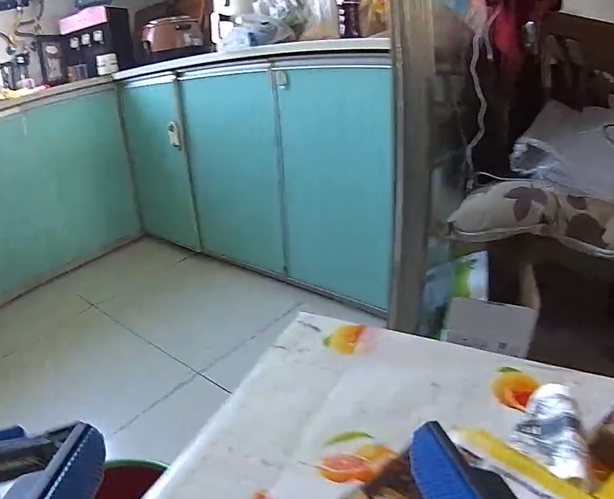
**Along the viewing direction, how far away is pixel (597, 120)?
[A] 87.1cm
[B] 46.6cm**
A

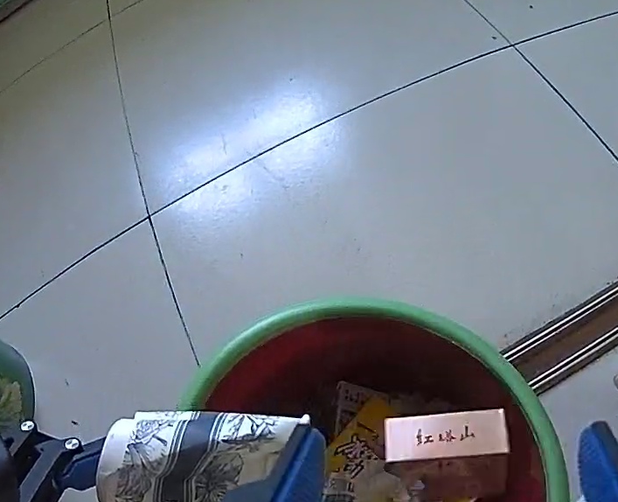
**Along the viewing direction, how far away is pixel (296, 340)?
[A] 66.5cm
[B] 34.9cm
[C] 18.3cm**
B

